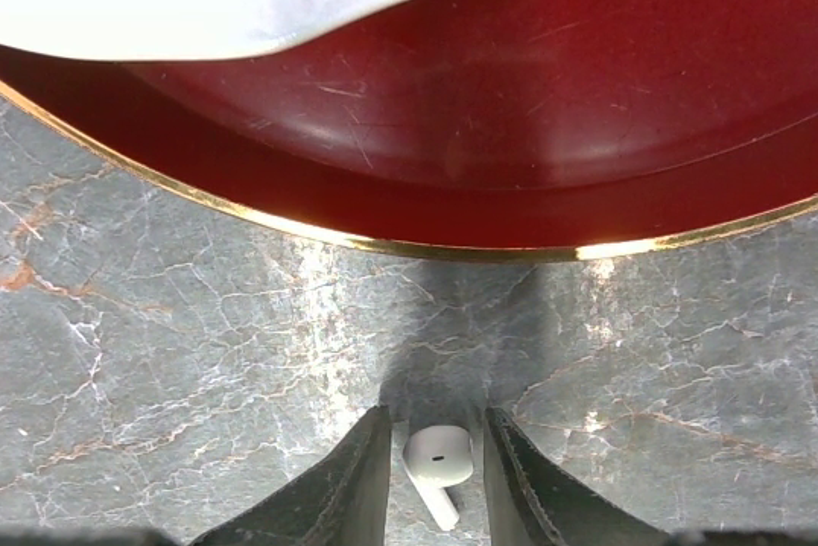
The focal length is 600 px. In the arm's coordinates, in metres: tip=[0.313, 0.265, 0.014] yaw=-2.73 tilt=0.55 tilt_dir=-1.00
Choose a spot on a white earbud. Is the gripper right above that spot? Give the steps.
White earbud: pixel (438, 460)
Spot straight below the gripper: (437, 417)
Gap right in the image ≈ 0.001 m
Gap up in the image ≈ -0.010 m
Image right, in the arm's axes = (cos(yaw), sin(yaw)) = (cos(-2.73), sin(-2.73)) = (-0.916, -0.400)
Image up, in the arm's axes = (-sin(yaw), cos(yaw)) = (0.400, -0.916)
Move = gap right × image right + gap up × image up = 0.001 × (-0.916, -0.400) + (-0.010) × (0.400, -0.916) = (-0.005, 0.009) m
Goal = tip + move = (0.313, 0.265) + (-0.005, 0.009) = (0.308, 0.274) m
Length of the move = √((-0.005)² + 0.009²) = 0.010 m
Lined up (within 0.02 m)? 0.010 < 0.02, so yes
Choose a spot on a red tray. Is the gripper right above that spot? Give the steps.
Red tray: pixel (563, 116)
Spot straight below the gripper: (437, 417)
Gap right in the image ≈ 0.027 m
Gap up in the image ≈ 0.071 m
Image right, in the arm's axes = (cos(yaw), sin(yaw)) = (cos(-2.73), sin(-2.73)) = (-0.916, -0.400)
Image up, in the arm's axes = (-sin(yaw), cos(yaw)) = (0.400, -0.916)
Move = gap right × image right + gap up × image up = 0.027 × (-0.916, -0.400) + 0.071 × (0.400, -0.916) = (0.004, -0.076) m
Goal = tip + move = (0.313, 0.265) + (0.004, -0.076) = (0.317, 0.189) m
Length of the move = √(0.004² + (-0.076)²) = 0.076 m
Lined up (within 0.02 m)? 0.076 ≥ 0.02, so no
